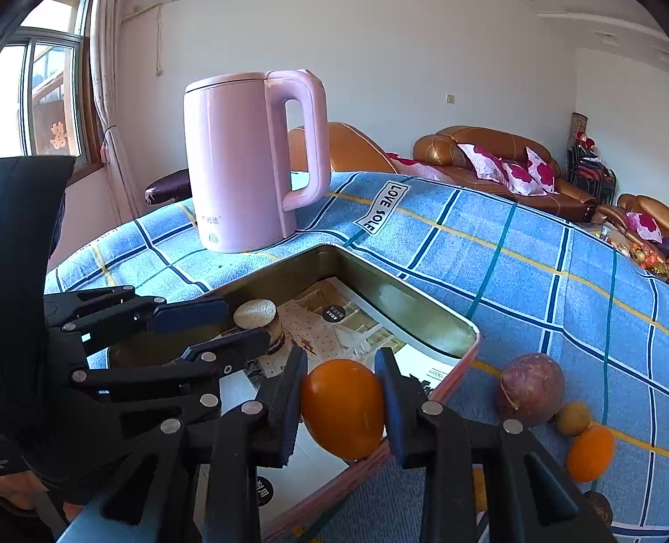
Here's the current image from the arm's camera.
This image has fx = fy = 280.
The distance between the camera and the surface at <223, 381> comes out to 0.168 m.
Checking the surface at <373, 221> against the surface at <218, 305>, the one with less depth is the surface at <218, 305>.
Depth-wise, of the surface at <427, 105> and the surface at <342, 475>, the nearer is the surface at <342, 475>.
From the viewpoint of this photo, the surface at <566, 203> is 1.904 m away.
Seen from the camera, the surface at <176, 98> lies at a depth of 1.524 m.
